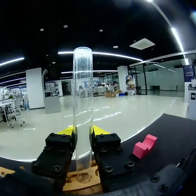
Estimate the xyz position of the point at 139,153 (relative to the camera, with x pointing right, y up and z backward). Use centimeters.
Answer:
(12.4, -15.6, -18.8)

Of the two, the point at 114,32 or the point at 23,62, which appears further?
the point at 23,62

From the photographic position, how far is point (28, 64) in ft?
11.280

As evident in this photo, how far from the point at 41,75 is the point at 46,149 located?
5.157m

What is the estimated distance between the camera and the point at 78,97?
9.4 centimetres

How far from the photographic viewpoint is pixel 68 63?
509.4 centimetres

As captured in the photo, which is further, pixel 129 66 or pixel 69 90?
pixel 129 66

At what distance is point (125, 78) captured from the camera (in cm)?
637.6

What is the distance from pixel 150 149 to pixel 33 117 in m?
3.612

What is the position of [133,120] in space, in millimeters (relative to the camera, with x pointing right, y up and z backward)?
(1032, -638, -2292)

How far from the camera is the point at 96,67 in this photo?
5570mm

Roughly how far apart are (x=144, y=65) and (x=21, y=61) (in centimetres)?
780.3

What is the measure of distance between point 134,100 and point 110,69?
278.9 centimetres

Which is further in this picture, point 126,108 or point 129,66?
point 129,66

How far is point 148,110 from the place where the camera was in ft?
9.317

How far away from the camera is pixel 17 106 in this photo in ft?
6.141

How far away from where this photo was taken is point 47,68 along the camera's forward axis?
4.637 metres
